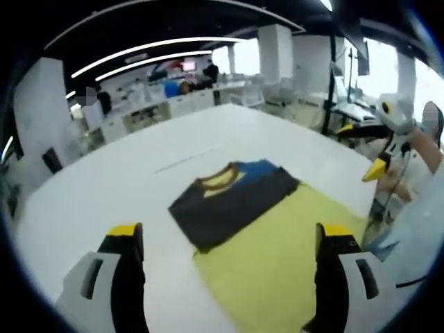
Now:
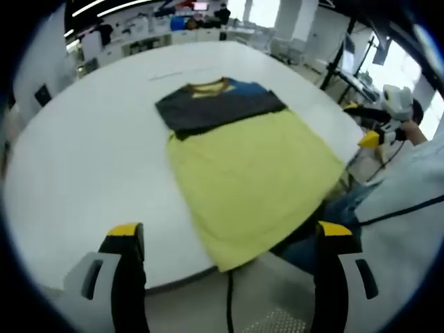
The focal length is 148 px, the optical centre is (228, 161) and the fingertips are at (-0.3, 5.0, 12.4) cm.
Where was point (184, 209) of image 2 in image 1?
[218, 313]
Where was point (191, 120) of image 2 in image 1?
[210, 229]
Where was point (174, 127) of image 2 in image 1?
[195, 240]
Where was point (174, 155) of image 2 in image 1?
[202, 270]
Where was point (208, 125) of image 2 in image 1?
[228, 233]
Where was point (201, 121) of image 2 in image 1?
[220, 228]
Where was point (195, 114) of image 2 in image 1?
[212, 220]
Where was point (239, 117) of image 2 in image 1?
[257, 214]
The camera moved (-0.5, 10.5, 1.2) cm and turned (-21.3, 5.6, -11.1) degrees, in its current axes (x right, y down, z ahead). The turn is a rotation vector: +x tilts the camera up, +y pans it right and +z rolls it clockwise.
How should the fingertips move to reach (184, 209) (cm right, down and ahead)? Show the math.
Match in image 1: (218, 313)
Lens distortion: too large to triangulate
Depth ≈ 20.5 cm
Right of the camera ≈ -6.5 cm
Down from the camera ≈ 7.1 cm
Offset = (right, down, depth) - fingertips = (-6.5, 7.1, 20.5) - (-0.3, 5.0, 12.4) = (-6.2, 2.1, 8.1) cm
If I closed now, would that point be between the fingertips? no
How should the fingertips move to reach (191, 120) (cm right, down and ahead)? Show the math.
Match in image 1: (210, 229)
Lens distortion: too large to triangulate
Depth ≈ 29.7 cm
Right of the camera ≈ -7.8 cm
Down from the camera ≈ -8.8 cm
Offset = (right, down, depth) - fingertips = (-7.8, -8.8, 29.7) - (-0.3, 5.0, 12.4) = (-7.5, -13.8, 17.3) cm
If I closed now, would that point be between the fingertips? no
